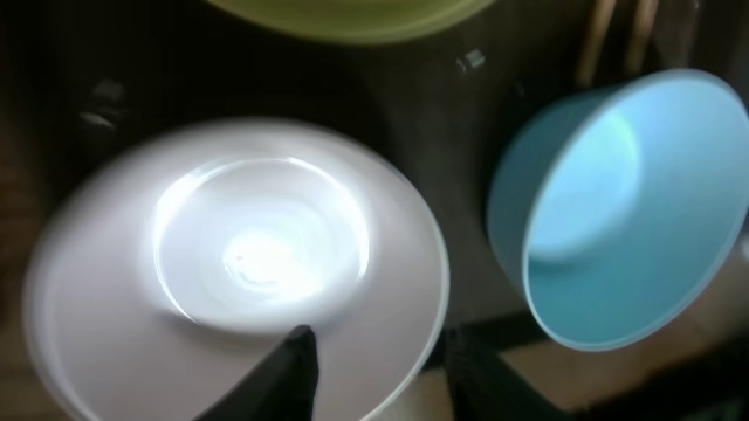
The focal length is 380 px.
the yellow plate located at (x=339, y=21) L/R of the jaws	Left.
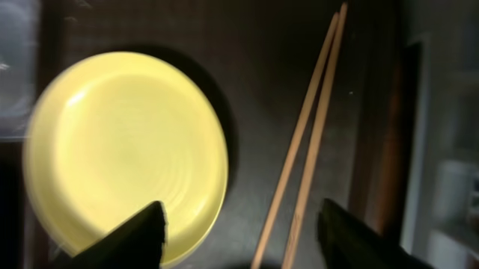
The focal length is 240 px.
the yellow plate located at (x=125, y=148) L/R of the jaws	Left.
